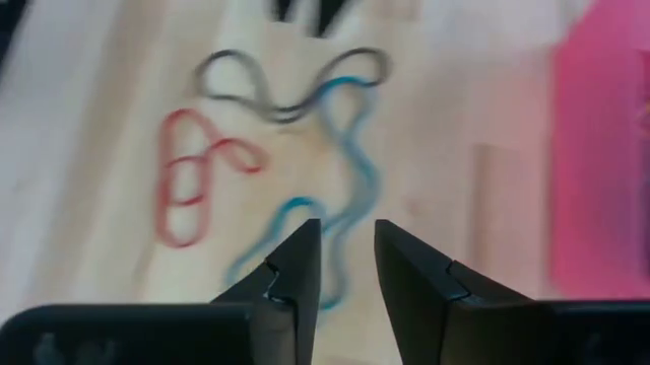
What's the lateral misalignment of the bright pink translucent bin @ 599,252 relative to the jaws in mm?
right 112

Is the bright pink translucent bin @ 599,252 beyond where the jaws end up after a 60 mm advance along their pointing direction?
no

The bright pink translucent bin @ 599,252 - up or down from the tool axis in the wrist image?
down

